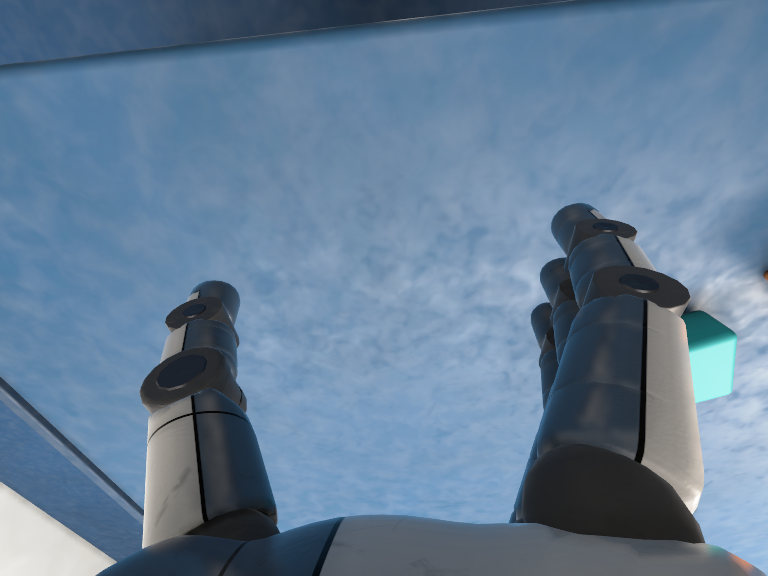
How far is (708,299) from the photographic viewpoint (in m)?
0.425

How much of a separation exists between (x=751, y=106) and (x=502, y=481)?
730 mm

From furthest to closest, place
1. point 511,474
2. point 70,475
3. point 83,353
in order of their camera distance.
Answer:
point 70,475, point 511,474, point 83,353

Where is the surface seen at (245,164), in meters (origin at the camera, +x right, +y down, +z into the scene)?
(-0.152, -0.135, 0.338)

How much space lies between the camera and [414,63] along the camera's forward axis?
0.288 m

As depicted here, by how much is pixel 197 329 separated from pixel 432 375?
1.481ft

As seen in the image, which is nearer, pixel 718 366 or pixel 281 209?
pixel 281 209

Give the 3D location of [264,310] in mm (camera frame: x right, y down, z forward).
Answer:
(-172, 32, 443)

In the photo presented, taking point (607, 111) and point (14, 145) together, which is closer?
point (607, 111)

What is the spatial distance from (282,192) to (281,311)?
17.2 centimetres

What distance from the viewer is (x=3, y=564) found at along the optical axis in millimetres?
2181

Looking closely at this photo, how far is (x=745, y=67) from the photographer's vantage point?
287 millimetres

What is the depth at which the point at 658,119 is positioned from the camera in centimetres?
31.1

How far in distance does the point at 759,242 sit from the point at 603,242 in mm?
498

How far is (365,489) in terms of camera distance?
71.4 cm

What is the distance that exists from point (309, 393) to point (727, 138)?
63.2 cm

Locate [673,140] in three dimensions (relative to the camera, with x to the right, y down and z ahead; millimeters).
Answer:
(301, -154, 321)

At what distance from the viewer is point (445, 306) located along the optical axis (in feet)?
1.430

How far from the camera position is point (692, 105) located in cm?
30.4

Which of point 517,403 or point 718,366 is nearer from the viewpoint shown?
point 718,366

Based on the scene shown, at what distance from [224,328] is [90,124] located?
371 millimetres

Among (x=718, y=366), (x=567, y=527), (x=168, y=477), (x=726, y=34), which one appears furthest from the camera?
(x=718, y=366)

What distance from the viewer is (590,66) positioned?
28.8 cm
